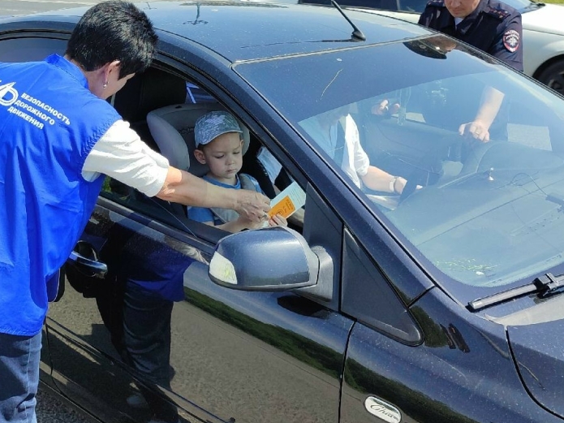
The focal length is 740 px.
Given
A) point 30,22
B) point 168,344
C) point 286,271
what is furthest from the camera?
point 30,22

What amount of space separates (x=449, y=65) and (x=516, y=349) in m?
1.35

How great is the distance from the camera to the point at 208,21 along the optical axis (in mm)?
2687

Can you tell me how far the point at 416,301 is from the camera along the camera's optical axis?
1806 mm

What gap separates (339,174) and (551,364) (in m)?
0.67

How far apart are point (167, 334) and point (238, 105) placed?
723 millimetres

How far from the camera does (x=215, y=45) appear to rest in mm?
2370

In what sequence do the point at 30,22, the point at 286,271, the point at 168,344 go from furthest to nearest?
the point at 30,22, the point at 168,344, the point at 286,271

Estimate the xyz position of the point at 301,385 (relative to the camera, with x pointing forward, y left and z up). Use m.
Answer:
(1.93, -0.05, -0.44)

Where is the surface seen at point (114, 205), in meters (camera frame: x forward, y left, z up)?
(2.48, 0.57, 0.02)

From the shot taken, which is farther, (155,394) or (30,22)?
(30,22)

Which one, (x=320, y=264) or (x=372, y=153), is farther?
(x=372, y=153)

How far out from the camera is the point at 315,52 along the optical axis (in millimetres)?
2494

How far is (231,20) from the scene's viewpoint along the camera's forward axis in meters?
2.72

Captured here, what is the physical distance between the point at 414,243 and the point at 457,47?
1361mm

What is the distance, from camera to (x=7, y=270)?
1962mm

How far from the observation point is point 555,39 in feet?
25.3

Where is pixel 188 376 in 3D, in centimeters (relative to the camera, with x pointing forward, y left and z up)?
(222, 28, -48)

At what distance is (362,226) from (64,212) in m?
0.80

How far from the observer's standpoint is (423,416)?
5.72ft

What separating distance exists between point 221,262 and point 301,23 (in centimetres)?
128

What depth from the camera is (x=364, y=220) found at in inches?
74.6
